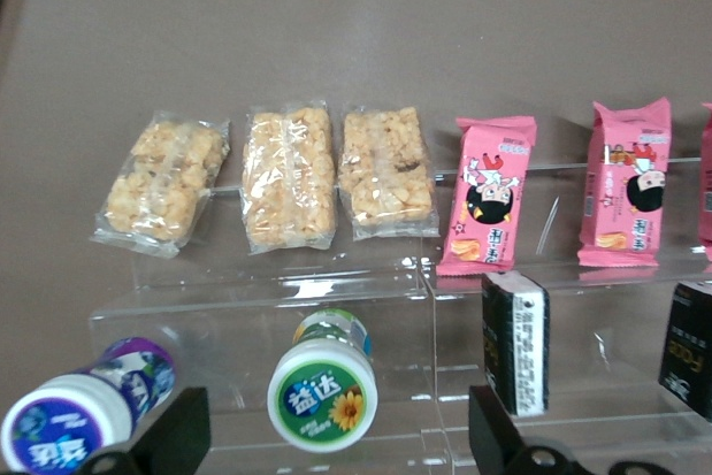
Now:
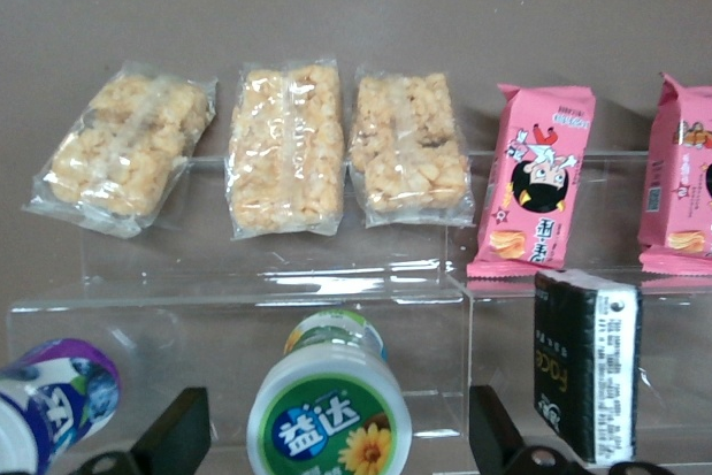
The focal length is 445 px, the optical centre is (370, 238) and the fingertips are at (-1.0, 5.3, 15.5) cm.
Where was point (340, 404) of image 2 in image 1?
[328, 380]
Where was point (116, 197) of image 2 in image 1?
[159, 227]
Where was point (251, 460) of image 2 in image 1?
[271, 419]
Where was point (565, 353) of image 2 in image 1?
[496, 338]
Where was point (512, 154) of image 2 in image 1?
[466, 178]
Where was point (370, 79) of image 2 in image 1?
[354, 116]
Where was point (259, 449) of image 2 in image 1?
[276, 411]
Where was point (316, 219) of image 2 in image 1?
[314, 236]
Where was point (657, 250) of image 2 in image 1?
[590, 248]
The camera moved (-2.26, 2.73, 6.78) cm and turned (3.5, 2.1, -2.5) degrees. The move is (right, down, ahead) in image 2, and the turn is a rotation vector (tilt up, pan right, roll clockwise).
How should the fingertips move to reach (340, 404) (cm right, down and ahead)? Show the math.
Same point in image 1: (328, 380)
Lens distortion: small
Corrected for the turn = (328, 380) rotated by (-3.5, -2.1, 2.5) degrees = (303, 409)
Parallax in x = 303 - 340 = -37 px
Pixels from centre = 303 - 370 = -67 px
Depth = (focal length · move right - pixels from centre · move ahead) / parallax = (445 · (-2.26) - (-67) · 6.78) / (-37) = (-1005.7 - (-454.26)) / (-37) = -551.44 / (-37) = 14.9 cm
Right of the camera = (x - centre x) · depth / focal length = (340 - 370) · 14.9 / 445 = -1.0 cm
Down from the camera = (y - centre y) · depth / focal length = (404 - 238) · 14.9 / 445 = 5.6 cm
Offset = (right, down, depth) - fingertips = (-1.0, 5.6, 14.9) - (-1.0, 5.3, 15.5) = (0.0, 0.3, -0.6) cm
Would closing now pinch that exact spot? yes
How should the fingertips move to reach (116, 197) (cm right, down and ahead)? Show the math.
Same point in image 1: (159, 227)
Lens distortion: small
Corrected for the turn = (159, 227) rotated by (-3.5, -2.1, 2.5) degrees = (139, 245)
Parallax in y = 245 - 197 = 48 px
Pixels from centre = 245 - 238 = 7 px
Depth = (focal length · move down - pixels from centre · move ahead) / parallax = (445 · 2.73 - 7 · 6.78) / 48 = (1214.85 - 47.46) / 48 = 1167.39 / 48 = 24.3 cm
Right of the camera ≈ -14.1 cm
Down from the camera ≈ -2.3 cm
Offset = (right, down, depth) - fingertips = (-14.1, -2.3, 24.3) - (-1.0, 5.3, 15.5) = (-13.1, -7.6, 8.8) cm
Would closing now pinch that exact spot? no
